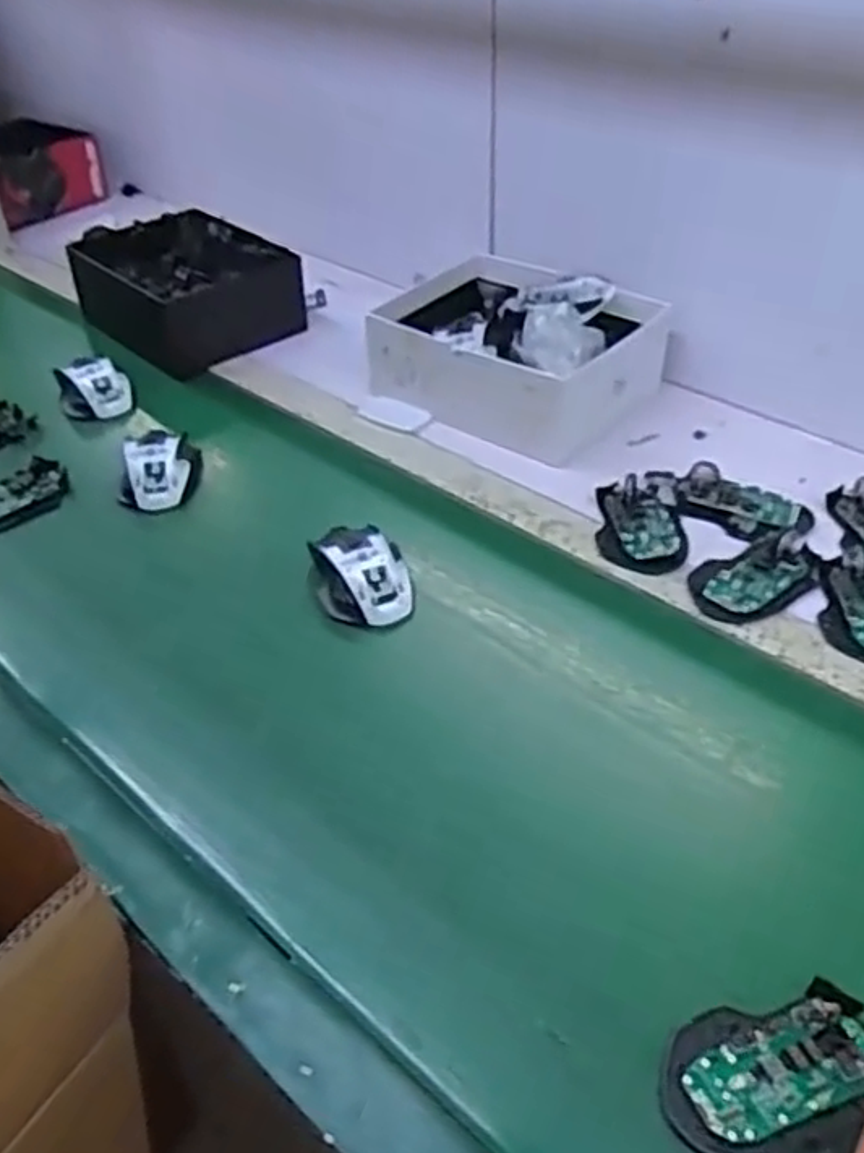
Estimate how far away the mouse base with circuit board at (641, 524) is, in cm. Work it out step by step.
Opposite edges: (641, 474), (641, 575)
Actual size ≈ 8.4 cm
Size in the image = 575 - 474 = 101 px
Focal length ≈ 960 px
Depth = focal length · actual size / size in the image = 960 · 8.4 / 101 = 79.8 cm
